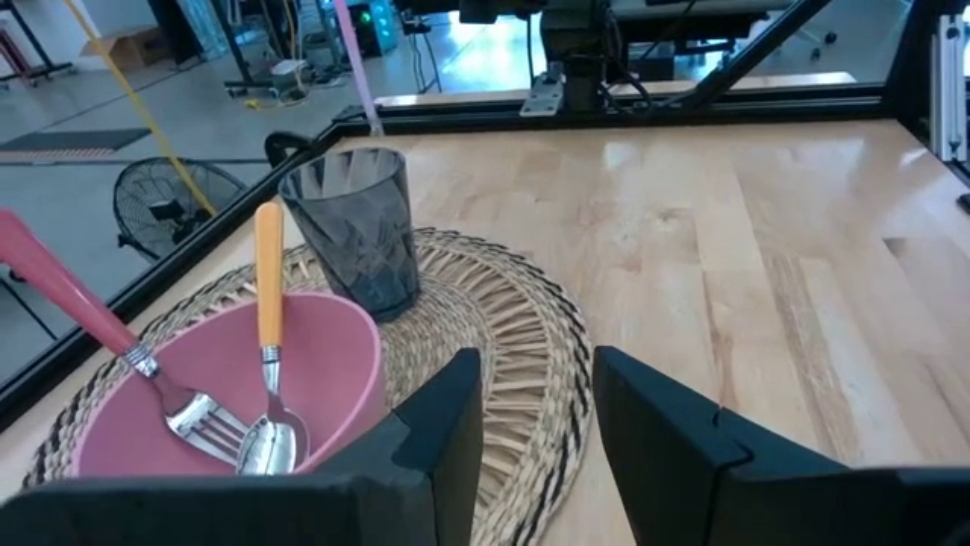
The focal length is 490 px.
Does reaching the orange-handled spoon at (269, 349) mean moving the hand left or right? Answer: left
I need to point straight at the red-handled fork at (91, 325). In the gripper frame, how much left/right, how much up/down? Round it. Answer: left 22 centimetres, then down 6 centimetres
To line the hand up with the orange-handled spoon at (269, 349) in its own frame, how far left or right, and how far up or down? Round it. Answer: left 14 centimetres, then down 8 centimetres
